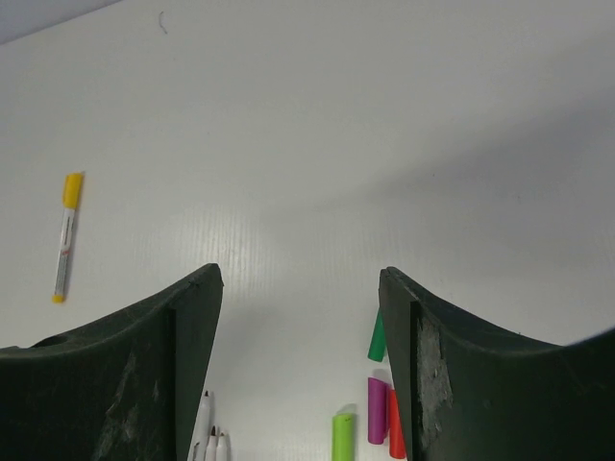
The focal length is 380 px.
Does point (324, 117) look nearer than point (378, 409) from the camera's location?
No

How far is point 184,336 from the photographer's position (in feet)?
0.354

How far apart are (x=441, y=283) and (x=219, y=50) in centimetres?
32.0

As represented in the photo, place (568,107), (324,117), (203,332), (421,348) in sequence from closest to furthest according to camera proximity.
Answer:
1. (421,348)
2. (203,332)
3. (568,107)
4. (324,117)

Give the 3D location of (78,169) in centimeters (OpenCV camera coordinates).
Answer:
(-26.6, -6.6, 42.1)

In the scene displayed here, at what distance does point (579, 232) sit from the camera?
0.811 feet

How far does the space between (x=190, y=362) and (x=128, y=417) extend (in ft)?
0.122

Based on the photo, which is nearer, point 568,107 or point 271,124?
point 568,107

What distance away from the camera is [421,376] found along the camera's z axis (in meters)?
0.090

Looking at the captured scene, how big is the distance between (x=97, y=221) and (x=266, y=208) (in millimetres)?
196

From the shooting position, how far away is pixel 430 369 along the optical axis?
82 millimetres

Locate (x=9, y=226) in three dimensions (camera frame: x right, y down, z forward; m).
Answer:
(-0.357, -0.002, 0.437)

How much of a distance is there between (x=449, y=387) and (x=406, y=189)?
0.234m

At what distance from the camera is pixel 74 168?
423mm

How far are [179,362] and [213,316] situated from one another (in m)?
0.035

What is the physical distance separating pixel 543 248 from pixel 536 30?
6.74 inches

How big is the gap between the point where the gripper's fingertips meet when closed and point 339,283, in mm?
148

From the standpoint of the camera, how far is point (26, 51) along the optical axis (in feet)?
1.668

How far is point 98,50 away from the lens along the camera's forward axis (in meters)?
0.459

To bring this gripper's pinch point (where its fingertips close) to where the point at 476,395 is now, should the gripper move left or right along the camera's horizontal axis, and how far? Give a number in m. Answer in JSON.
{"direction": "right", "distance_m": 0.029}

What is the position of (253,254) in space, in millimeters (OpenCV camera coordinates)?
(-53, 23, 324)

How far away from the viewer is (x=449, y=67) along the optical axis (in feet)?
0.998

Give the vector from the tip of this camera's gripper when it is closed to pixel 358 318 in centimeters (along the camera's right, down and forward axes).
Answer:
(3.6, 5.1, 13.3)

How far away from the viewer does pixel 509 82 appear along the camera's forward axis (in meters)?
0.286

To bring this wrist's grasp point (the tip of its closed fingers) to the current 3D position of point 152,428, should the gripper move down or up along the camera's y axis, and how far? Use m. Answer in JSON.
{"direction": "down", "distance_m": 0.030}

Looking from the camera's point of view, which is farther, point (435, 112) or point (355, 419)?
point (435, 112)

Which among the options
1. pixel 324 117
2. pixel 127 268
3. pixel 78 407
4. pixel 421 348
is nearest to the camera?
pixel 78 407
